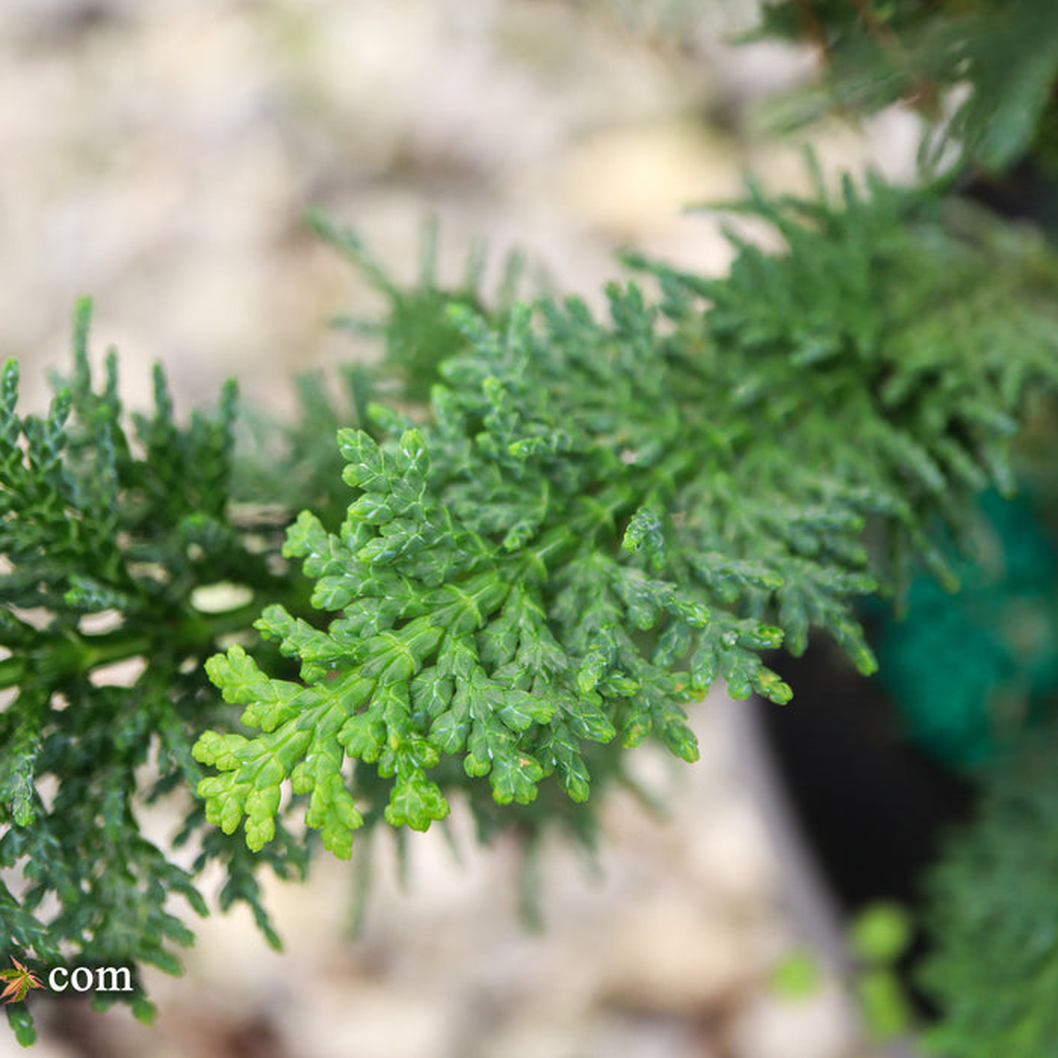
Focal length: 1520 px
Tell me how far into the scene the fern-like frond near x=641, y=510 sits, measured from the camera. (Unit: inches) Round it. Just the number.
6
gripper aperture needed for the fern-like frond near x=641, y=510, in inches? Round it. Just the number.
2
